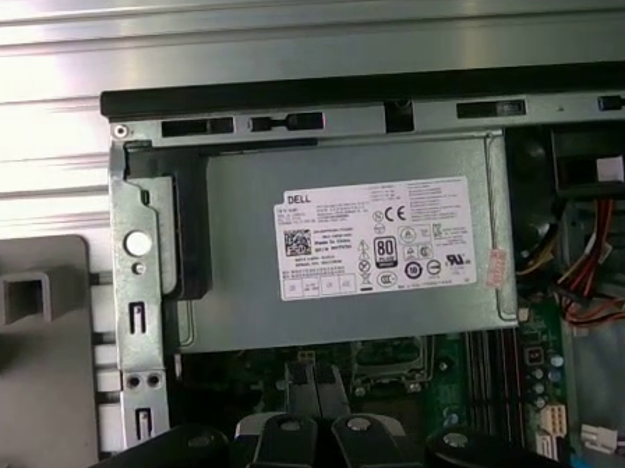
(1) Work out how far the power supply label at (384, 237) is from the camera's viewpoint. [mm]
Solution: 217mm.
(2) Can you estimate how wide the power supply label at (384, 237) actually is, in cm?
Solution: 4.3cm.
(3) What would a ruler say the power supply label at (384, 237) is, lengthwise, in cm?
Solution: 7.7cm.
